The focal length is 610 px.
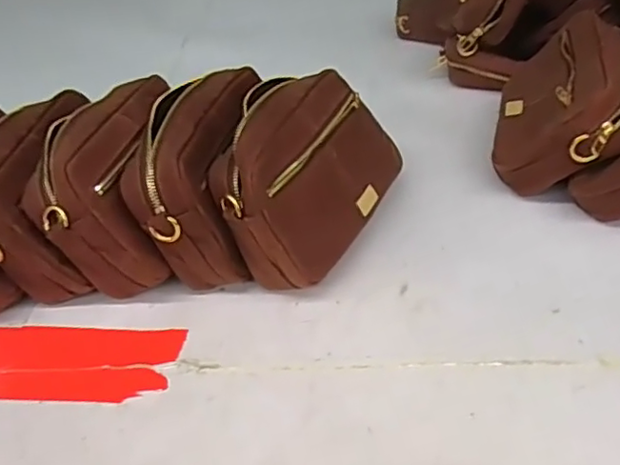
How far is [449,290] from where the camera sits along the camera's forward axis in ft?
1.562

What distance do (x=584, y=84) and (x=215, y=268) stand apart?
13.71 inches

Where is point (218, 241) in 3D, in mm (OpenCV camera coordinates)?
(-70, 7, 464)

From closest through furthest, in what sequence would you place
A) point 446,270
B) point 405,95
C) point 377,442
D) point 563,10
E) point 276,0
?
point 377,442, point 446,270, point 563,10, point 405,95, point 276,0

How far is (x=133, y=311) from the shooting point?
1.647 feet

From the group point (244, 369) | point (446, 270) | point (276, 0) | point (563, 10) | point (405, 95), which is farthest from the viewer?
point (276, 0)

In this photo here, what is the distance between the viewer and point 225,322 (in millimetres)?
477

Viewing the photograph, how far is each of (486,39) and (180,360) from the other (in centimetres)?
51.0

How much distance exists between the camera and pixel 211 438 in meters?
0.391

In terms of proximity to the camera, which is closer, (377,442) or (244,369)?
(377,442)

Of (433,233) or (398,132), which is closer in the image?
(433,233)

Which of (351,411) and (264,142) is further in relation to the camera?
(264,142)

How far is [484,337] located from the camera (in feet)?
1.422

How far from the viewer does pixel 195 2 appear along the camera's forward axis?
123.3 centimetres

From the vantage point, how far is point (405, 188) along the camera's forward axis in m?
0.579

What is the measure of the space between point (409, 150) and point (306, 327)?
0.254 metres

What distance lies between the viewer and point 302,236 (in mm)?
461

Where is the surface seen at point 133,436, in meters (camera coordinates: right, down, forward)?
(-0.116, 0.134, 0.398)

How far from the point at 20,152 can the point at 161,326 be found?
0.182 m

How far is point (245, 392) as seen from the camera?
419 millimetres

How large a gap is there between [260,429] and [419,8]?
686 mm

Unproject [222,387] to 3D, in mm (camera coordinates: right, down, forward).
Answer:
(-61, 108, 424)

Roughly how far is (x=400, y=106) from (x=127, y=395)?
0.464 meters
